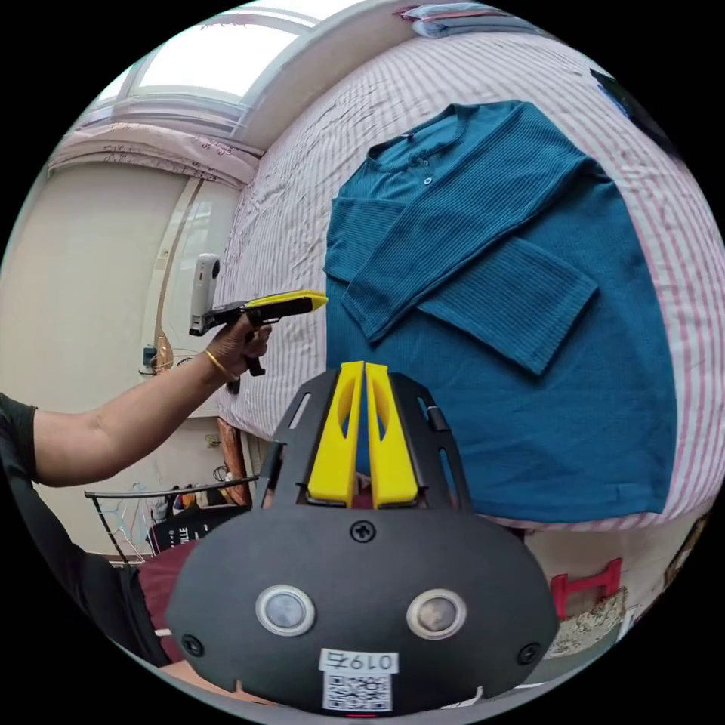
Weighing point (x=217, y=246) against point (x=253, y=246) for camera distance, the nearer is point (x=253, y=246).
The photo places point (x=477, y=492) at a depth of 260 millimeters.
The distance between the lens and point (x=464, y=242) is 287 millimeters.
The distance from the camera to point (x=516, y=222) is 225 millimeters.
